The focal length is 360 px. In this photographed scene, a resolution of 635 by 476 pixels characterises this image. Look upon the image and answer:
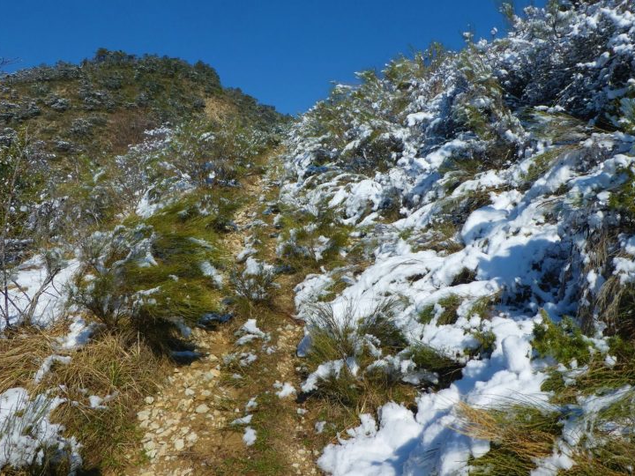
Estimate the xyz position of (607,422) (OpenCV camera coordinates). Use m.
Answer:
(1.14, 0.73, 1.44)

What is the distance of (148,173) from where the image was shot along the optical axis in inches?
297

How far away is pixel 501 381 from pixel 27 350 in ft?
9.98

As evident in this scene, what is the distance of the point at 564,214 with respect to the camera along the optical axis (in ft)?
8.84

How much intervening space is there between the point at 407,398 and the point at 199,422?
141 cm

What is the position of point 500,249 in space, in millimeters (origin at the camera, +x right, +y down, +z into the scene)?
(1494, 96, 2967)

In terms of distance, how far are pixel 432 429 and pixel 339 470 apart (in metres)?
0.61

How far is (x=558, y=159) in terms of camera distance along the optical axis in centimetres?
321

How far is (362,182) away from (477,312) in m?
3.66

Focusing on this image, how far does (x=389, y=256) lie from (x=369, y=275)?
1.58 ft

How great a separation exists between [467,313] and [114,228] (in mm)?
3795

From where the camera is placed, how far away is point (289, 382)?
287 centimetres

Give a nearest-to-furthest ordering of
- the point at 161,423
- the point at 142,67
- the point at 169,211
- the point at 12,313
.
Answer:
the point at 161,423
the point at 12,313
the point at 169,211
the point at 142,67

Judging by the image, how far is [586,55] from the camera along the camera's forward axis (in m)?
4.26

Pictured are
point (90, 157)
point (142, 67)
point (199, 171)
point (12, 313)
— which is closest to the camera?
point (12, 313)

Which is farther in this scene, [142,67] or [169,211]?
[142,67]

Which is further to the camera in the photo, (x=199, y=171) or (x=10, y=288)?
(x=199, y=171)

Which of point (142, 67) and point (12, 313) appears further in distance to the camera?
point (142, 67)

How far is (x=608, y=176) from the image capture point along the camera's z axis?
2.34 metres

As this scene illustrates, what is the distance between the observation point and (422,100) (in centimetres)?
636

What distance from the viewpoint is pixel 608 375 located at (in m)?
1.72

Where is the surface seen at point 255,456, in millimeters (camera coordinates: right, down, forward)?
(-383, 1348, 2251)

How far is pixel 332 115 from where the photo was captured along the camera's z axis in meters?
8.83
